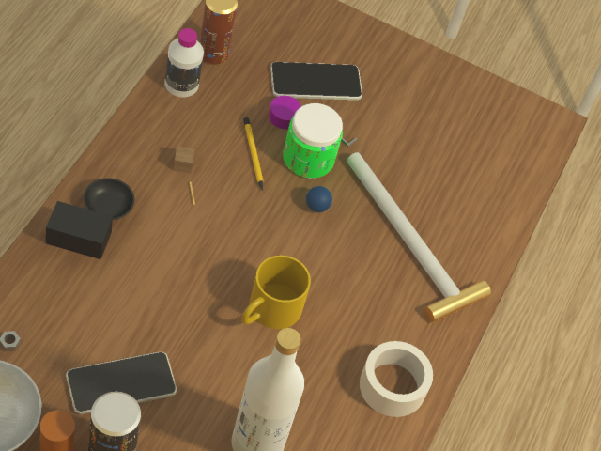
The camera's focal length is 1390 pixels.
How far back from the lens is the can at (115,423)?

about 1.83 m

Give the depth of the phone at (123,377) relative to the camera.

about 2.00 m

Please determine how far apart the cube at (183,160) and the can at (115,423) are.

about 0.53 m

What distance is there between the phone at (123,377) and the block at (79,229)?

about 0.24 m

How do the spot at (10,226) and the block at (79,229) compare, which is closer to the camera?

the block at (79,229)

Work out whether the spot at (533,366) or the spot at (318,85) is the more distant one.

the spot at (533,366)

